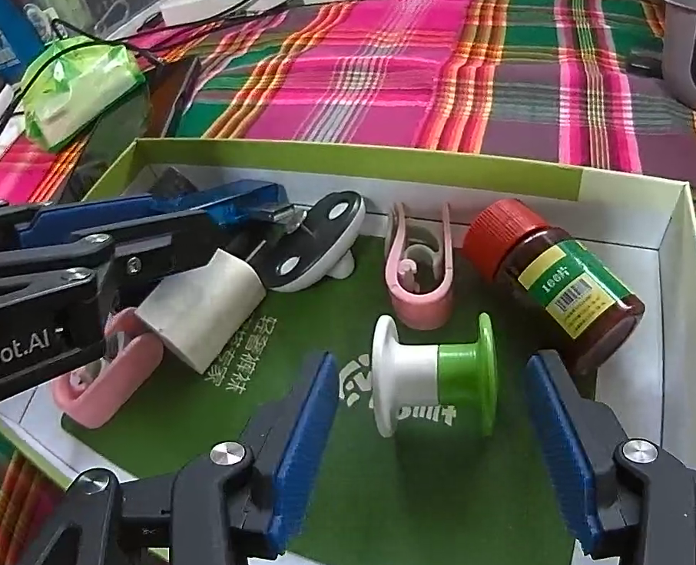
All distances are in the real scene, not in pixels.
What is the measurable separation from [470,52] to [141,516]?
0.284 m

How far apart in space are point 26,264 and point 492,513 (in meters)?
0.132

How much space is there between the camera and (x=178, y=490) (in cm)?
7.4

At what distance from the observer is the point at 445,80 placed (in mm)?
233

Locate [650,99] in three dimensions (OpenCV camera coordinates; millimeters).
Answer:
(152, -93, 192)

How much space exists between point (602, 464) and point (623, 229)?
0.344 feet

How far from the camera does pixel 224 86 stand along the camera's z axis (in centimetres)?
28.6

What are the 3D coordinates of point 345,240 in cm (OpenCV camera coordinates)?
(-0.1, -1.3, 15.3)

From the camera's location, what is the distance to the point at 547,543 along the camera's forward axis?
0.341 ft

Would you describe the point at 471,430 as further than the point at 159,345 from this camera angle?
No

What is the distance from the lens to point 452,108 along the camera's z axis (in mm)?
225

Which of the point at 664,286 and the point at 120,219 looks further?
the point at 120,219

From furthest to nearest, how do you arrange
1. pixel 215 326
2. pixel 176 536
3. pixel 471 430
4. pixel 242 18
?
pixel 242 18 → pixel 215 326 → pixel 471 430 → pixel 176 536

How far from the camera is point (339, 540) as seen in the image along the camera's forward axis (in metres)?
0.118

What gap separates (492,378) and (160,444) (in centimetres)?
11.2

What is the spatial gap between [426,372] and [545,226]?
2.27 inches

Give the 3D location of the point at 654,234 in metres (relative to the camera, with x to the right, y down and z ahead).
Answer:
(0.106, -0.015, 0.140)

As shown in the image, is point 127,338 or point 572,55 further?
point 572,55

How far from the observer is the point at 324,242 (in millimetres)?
155

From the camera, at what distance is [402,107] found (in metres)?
0.232

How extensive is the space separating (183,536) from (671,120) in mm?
250

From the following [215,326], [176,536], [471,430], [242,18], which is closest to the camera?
[176,536]

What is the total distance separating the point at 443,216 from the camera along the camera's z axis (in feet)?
0.512
